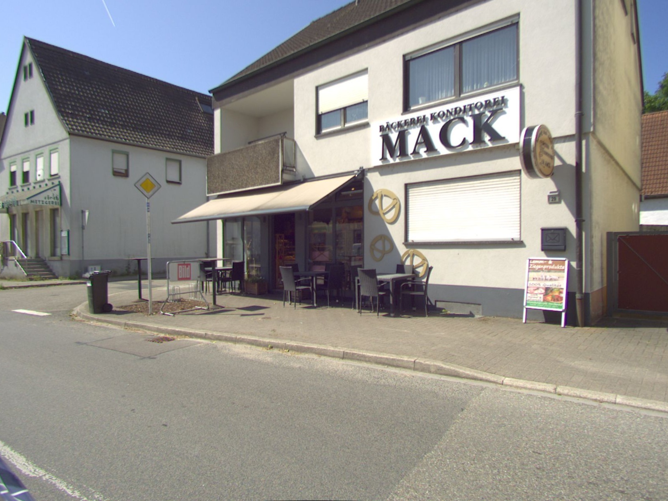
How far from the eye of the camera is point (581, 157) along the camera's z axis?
22.9 ft

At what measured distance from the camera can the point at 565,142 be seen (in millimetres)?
7244

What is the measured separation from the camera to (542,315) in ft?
24.7

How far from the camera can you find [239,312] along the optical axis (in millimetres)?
9280

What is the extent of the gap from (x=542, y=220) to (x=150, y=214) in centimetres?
2040

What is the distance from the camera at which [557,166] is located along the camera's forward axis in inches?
285

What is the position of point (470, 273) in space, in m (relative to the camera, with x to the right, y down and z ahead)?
(2.68, 0.44, 8.34)

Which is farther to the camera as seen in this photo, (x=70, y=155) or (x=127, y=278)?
(x=127, y=278)

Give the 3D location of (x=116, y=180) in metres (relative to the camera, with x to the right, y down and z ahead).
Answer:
(-11.32, -3.54, 21.20)

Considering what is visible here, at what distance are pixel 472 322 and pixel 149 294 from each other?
32.8 feet

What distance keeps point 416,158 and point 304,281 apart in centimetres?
354

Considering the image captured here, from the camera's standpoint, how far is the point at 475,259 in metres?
8.27

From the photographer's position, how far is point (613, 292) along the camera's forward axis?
25.9ft

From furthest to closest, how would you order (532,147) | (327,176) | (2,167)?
(2,167) → (327,176) → (532,147)

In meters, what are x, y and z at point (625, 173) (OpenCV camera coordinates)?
(7.31, -1.87, 10.77)

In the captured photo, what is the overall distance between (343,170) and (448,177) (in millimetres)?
2724

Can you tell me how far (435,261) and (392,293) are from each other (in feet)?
3.65

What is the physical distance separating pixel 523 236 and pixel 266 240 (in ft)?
23.1

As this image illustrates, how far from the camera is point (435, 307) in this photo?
347 inches

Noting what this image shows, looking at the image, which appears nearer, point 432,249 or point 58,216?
point 432,249

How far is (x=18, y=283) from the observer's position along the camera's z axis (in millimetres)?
19220

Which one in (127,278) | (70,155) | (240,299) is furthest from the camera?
(127,278)

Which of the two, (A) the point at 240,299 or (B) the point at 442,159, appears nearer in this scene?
(B) the point at 442,159
